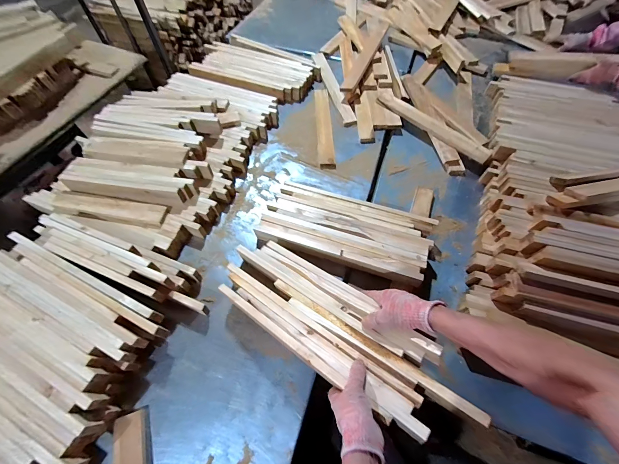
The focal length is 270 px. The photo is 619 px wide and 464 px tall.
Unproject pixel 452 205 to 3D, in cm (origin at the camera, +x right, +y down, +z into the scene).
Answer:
(51.1, -9.3, 97.6)

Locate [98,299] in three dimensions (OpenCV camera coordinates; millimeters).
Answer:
(-504, 160, 653)

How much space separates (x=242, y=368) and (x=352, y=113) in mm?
1013

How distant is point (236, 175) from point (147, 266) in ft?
1.453

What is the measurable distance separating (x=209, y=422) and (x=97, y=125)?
97.7 centimetres

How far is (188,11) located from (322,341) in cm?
233.7

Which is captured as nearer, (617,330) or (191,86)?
(617,330)

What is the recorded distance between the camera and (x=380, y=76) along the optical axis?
1220 mm

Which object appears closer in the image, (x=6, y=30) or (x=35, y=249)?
(x=35, y=249)

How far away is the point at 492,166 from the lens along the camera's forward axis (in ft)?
3.196

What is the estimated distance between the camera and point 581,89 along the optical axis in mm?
1167

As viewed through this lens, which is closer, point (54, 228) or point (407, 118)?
point (54, 228)

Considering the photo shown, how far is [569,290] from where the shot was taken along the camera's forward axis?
2.183 feet

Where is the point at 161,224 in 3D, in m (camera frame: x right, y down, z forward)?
(-0.442, -0.023, 0.817)

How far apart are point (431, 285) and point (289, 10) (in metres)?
1.766

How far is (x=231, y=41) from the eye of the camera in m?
1.385

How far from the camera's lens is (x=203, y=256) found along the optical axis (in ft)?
2.730

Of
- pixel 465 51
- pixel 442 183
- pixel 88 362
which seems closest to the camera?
pixel 88 362

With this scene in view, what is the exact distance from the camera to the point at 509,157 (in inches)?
36.94

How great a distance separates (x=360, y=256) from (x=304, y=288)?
20.1cm

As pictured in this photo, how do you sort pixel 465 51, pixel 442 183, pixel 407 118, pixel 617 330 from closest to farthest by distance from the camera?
pixel 617 330 < pixel 442 183 < pixel 407 118 < pixel 465 51

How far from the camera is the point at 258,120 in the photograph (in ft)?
3.511

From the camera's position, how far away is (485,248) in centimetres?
84.8
